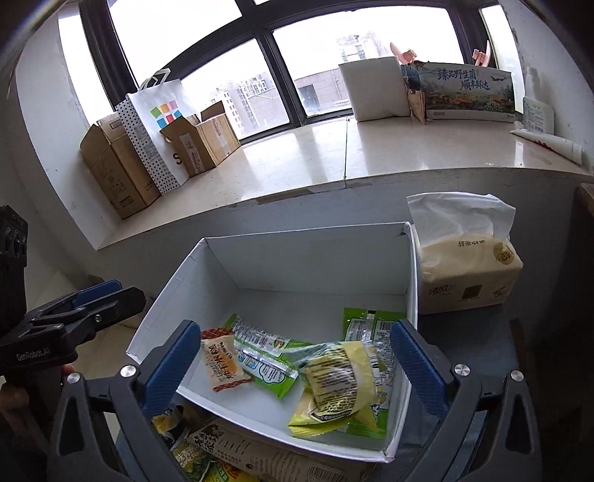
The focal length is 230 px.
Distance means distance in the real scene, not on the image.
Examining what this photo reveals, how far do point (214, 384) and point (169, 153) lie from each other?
709 mm

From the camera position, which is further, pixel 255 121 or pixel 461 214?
pixel 255 121

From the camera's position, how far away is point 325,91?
647mm

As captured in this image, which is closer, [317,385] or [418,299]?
[317,385]

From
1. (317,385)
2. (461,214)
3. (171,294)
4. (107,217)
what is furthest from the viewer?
(107,217)

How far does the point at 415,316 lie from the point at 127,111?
0.868 m

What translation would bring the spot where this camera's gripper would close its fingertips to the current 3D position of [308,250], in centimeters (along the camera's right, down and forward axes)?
(1.7, -4.4, 14.3)

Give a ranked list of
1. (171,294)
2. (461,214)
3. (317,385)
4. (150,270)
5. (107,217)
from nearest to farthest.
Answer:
(317,385) < (461,214) < (171,294) < (150,270) < (107,217)

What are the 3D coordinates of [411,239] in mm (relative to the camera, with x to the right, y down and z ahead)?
(110, -16, 191)

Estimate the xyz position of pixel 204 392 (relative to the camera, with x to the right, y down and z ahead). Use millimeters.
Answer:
(-121, 188, 258)

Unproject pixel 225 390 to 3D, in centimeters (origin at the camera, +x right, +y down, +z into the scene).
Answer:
(-8.8, 17.5, 25.3)

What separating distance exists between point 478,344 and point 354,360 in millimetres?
167

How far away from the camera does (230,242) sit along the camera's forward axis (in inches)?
12.27

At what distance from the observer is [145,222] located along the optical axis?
0.529 meters

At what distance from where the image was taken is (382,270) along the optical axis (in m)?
0.250

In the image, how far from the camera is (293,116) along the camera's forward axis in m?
0.715

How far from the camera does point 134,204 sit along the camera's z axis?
678 millimetres

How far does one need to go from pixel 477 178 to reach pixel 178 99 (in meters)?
0.957

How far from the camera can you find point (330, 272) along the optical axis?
283mm

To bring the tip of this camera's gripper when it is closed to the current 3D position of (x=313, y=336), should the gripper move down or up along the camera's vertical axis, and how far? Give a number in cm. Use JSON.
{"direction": "down", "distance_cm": 6.5}

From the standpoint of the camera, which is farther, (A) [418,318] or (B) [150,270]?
(B) [150,270]

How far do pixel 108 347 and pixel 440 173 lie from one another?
4.442 feet

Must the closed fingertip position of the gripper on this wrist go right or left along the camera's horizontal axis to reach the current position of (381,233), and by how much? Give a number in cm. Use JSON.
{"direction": "right", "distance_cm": 9.0}

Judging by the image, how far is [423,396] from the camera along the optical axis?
0.068 metres

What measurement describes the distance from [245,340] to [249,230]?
0.622 feet

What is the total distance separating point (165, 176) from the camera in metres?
0.661

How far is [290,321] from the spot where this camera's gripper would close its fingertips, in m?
0.184
